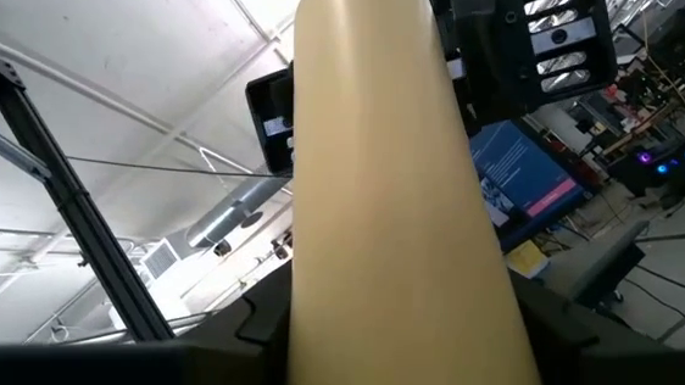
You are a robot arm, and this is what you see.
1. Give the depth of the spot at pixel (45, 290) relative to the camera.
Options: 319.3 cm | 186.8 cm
319.3 cm
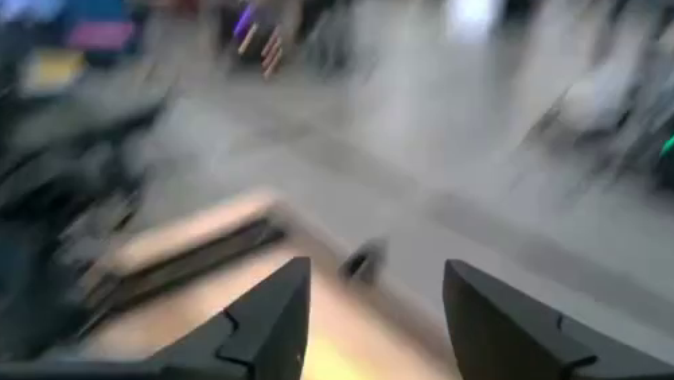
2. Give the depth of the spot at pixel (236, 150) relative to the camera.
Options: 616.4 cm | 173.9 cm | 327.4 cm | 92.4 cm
327.4 cm
